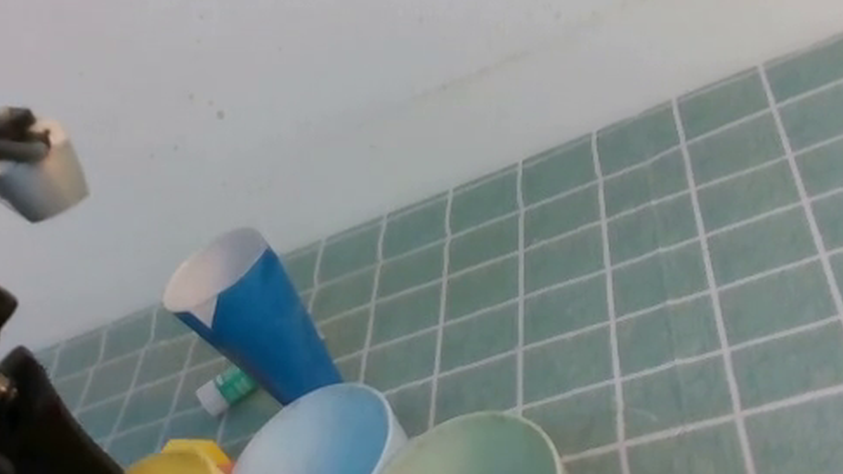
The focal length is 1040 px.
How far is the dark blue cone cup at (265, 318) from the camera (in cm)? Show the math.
Actual span ≈ 4.7 cm
Opposite edges: (221, 351), (299, 294)
Span in pixels = √((299 − 221)² + (351 − 294)²) = 97 px
Distance = focal length × actual span ÷ span in pixels = 1040 × 4.7 ÷ 97 = 50.4 cm
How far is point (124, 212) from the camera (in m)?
0.766
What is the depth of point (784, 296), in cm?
48.5
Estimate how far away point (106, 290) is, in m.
0.819
